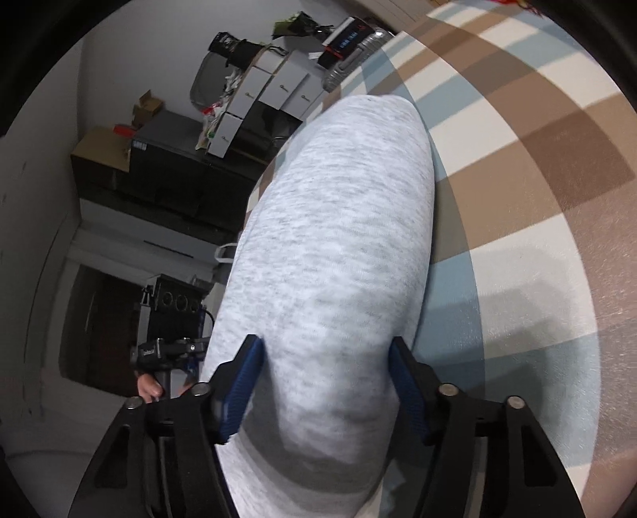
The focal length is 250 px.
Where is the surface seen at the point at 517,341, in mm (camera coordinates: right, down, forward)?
(93, 32, 88)

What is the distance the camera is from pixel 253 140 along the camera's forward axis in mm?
1743

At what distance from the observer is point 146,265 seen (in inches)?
93.71

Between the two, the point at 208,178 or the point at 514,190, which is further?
the point at 208,178

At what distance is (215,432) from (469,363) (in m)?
0.121

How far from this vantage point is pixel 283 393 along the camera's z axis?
10.6 cm

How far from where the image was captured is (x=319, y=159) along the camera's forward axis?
5.76 inches

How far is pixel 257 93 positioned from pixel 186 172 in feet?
2.969

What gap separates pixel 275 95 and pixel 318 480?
1.616 m

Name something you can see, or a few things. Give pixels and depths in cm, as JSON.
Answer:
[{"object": "cloth", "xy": [332, 265], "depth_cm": 11.8}]

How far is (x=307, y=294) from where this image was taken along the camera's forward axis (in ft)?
0.382

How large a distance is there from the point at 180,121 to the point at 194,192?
666mm

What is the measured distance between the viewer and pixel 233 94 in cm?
112.6

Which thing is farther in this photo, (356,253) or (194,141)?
(194,141)

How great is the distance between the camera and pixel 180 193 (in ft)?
6.008

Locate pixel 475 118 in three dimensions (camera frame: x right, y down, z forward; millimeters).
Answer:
(116, -120, 133)

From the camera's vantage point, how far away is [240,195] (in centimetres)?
189.7

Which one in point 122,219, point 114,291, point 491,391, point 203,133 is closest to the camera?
point 491,391
